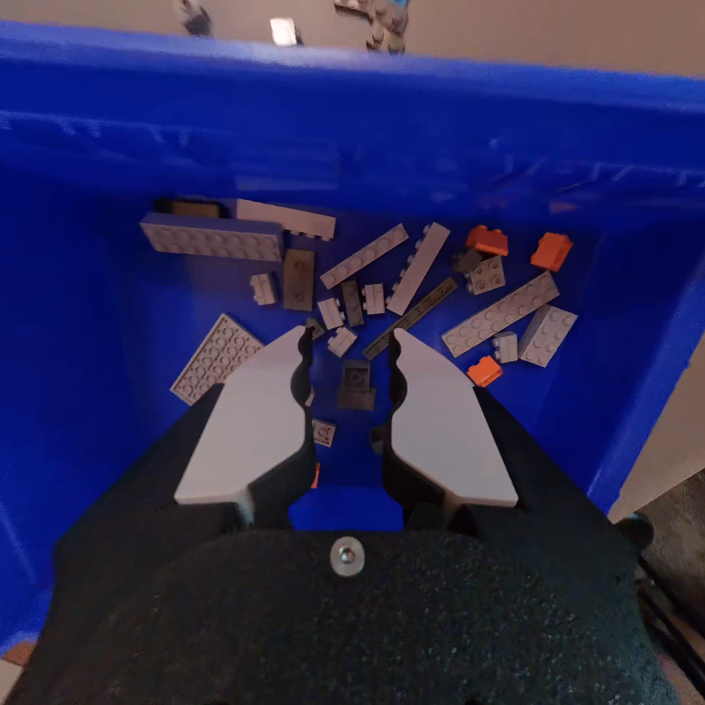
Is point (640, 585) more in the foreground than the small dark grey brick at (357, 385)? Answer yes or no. No
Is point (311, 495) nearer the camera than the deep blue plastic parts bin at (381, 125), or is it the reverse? The deep blue plastic parts bin at (381, 125)
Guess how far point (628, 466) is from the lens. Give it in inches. 5.7 in
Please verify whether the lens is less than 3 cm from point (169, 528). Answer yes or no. No
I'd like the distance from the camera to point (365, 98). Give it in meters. 0.060 m
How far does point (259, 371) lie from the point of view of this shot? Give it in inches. 3.8 in
